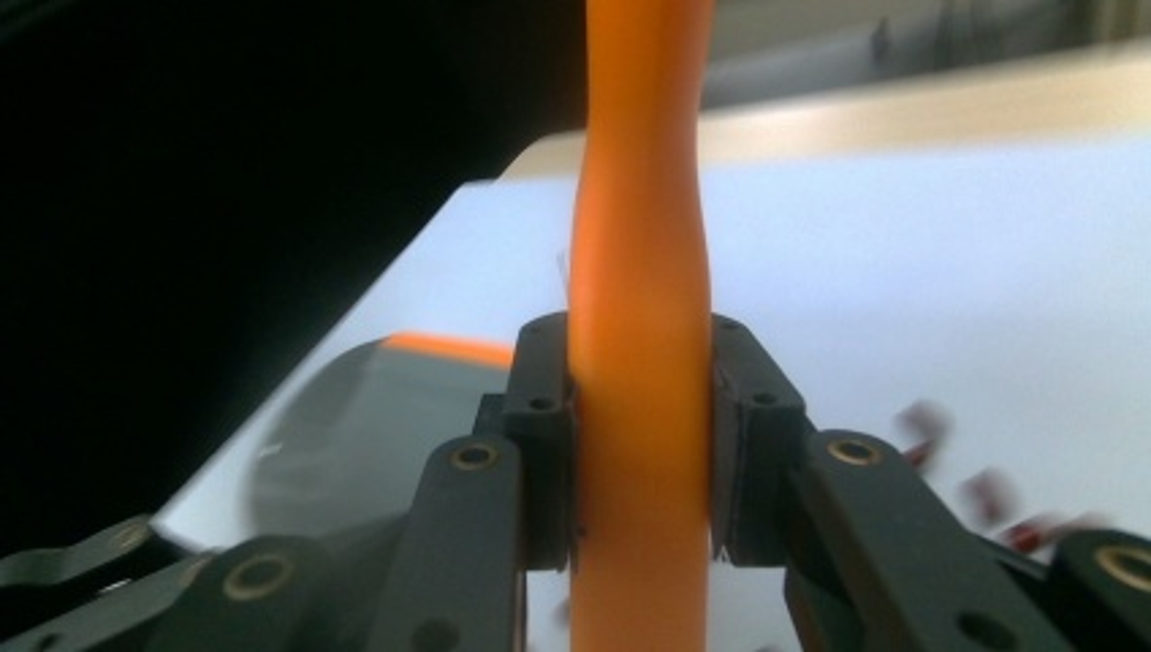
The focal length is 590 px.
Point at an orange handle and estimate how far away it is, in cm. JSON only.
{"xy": [642, 297], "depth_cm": 8.2}
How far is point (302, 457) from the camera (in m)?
0.339
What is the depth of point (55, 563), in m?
0.094
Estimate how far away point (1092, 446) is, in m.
0.179
